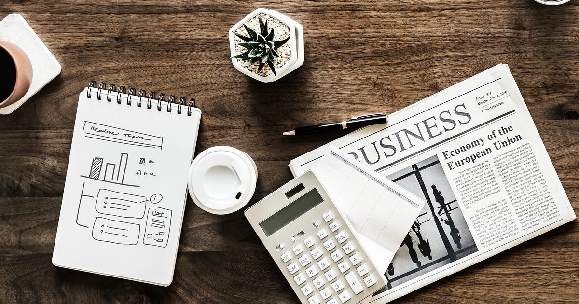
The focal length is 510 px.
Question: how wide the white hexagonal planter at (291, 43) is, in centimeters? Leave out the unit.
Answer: 8.4

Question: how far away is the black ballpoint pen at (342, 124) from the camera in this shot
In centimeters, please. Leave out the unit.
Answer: 63.7

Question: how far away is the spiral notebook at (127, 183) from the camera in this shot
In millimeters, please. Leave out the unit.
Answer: 655

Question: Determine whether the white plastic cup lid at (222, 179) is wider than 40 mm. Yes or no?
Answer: Yes

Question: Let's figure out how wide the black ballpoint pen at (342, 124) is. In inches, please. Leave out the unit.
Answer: 0.3

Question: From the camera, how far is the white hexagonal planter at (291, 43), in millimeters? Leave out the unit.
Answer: 591

